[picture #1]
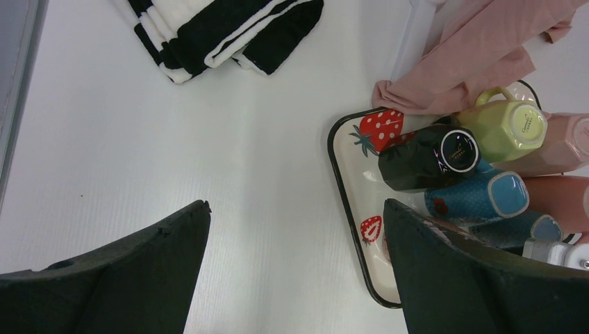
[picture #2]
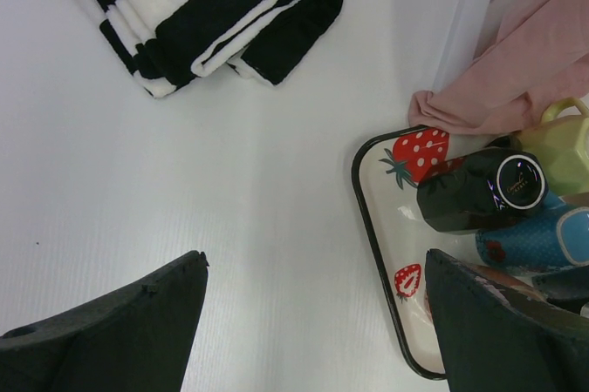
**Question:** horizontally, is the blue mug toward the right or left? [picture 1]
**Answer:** right

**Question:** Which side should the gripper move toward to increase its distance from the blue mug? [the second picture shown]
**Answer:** left

